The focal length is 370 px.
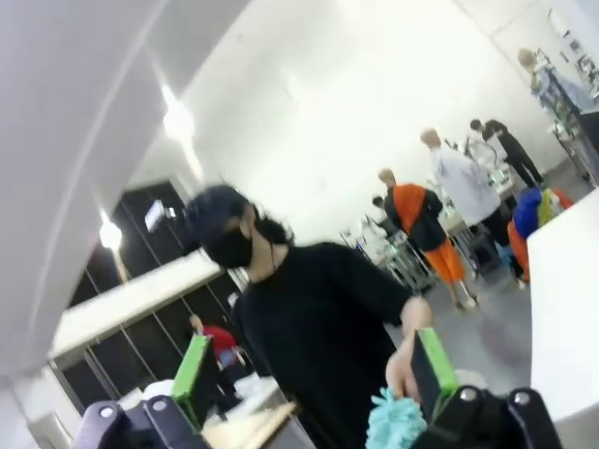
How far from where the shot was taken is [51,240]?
203.7cm

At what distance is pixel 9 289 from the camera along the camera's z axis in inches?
79.02

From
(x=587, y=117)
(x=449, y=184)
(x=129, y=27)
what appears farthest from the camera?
(x=449, y=184)

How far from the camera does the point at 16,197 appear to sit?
1.498 m

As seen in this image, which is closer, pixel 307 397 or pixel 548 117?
pixel 307 397

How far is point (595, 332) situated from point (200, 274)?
22.373ft

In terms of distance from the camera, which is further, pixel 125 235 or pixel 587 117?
pixel 125 235

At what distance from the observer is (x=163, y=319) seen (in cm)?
683.1

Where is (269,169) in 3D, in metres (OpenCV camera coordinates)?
(-0.500, -0.925, 6.178)

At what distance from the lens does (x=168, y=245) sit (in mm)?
6748

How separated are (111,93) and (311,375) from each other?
58.51 inches

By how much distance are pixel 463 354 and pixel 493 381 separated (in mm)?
573

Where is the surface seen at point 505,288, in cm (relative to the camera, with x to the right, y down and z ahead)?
(183.6, 56.4, 294.8)

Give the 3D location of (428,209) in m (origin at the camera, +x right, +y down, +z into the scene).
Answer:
(1.147, -0.133, 3.176)

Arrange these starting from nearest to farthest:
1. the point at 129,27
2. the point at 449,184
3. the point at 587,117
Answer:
the point at 129,27 < the point at 587,117 < the point at 449,184

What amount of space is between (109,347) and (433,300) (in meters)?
5.825

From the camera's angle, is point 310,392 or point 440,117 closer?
point 310,392

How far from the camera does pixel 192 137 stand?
6.511m

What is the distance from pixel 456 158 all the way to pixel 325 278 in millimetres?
2366

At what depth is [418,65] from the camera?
5152 mm

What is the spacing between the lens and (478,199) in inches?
111.82

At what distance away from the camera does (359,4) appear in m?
5.174

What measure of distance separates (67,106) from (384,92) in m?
4.891
